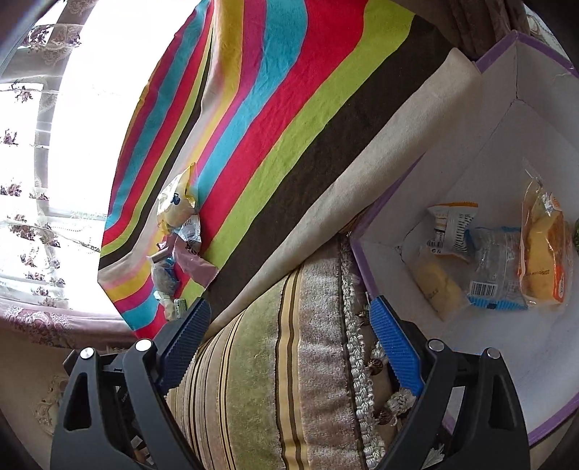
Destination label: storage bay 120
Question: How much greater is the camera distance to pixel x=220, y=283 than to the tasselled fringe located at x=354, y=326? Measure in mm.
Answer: 115 millimetres

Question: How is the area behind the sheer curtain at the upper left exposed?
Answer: The area is overexposed and appears almost entirely white.

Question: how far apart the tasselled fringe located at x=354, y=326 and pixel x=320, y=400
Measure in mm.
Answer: 52 millimetres

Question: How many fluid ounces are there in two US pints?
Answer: There are 32 US fluid ounces in two US pints.

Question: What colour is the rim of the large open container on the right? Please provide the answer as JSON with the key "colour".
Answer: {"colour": "purple"}

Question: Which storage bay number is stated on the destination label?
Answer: The destination label states storage bay 120.

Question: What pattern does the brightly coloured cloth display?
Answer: The cloth displays a pattern of multicoloured stripes.

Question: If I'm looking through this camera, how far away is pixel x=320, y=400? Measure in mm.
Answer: 101 millimetres

